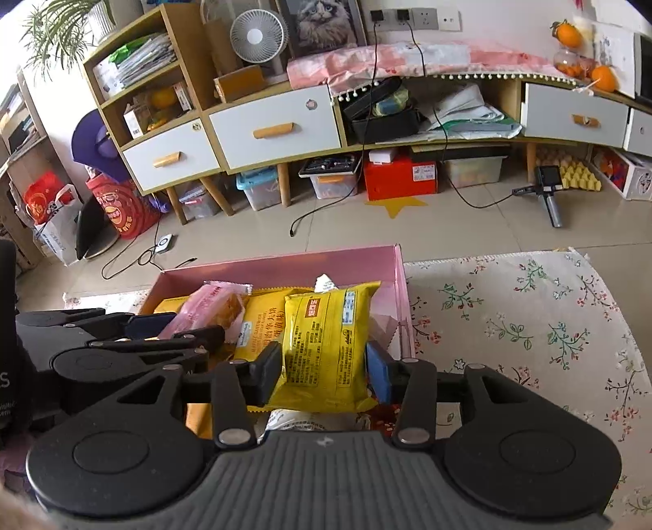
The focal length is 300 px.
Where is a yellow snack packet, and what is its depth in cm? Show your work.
Pixel: (327, 326)
Edge pixels: (321, 412), (324, 292)
Size in the image = √((324 - 321)² + (412 - 292)²) = 120 px
Real size ≈ 5.9 cm
Depth = focal length · real size / size in the image = 300 · 5.9 / 120 = 14.8 cm
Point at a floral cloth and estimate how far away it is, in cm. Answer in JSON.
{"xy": [537, 317], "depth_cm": 21.6}
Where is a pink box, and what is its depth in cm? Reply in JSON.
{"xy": [370, 263], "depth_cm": 26.6}
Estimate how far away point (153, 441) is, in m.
0.049
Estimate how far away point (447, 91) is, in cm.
73.5
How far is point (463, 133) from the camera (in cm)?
70.7
